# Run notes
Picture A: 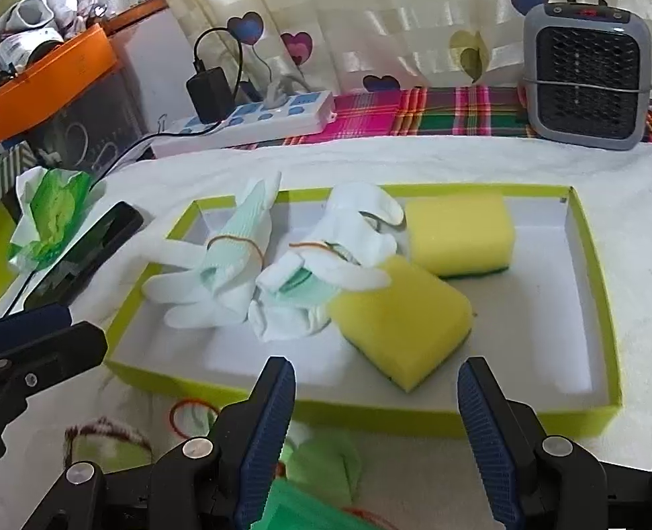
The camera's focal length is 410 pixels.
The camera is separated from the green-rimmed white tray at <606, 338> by 0.153 m.
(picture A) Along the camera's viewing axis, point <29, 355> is 0.119 m out.
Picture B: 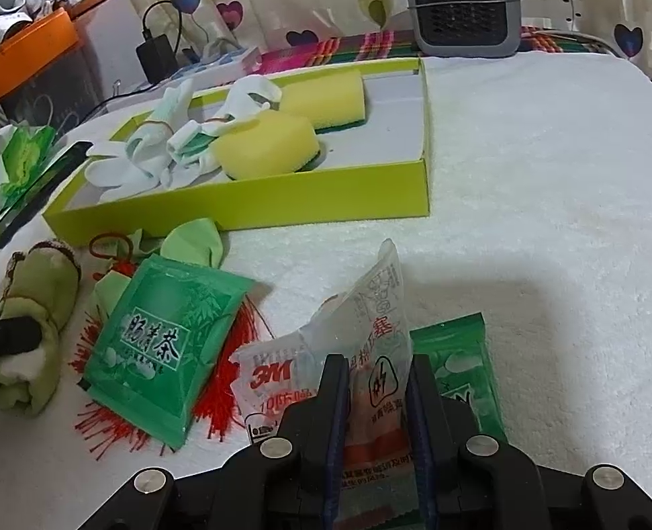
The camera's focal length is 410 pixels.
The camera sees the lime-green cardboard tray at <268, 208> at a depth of 0.216 m.
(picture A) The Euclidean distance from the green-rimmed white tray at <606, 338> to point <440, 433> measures 0.088 m.
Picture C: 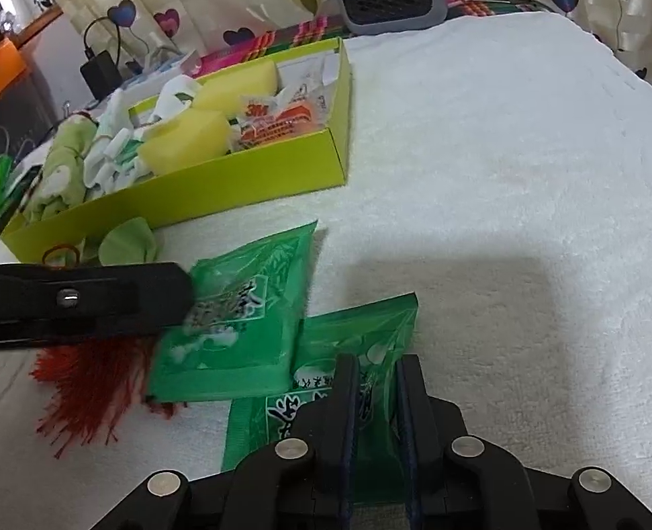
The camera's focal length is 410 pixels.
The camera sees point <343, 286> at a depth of 0.165 m.
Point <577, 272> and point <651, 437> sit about 0.069 m from each other.
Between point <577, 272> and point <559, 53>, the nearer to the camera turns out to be point <577, 272>.
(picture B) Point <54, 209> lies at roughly 0.270 m from the camera.
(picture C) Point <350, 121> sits 0.253 m from the camera.
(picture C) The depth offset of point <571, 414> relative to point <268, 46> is -0.389 m.
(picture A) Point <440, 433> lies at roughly 0.169 m from the camera.
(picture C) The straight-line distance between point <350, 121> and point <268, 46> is 0.324 m.
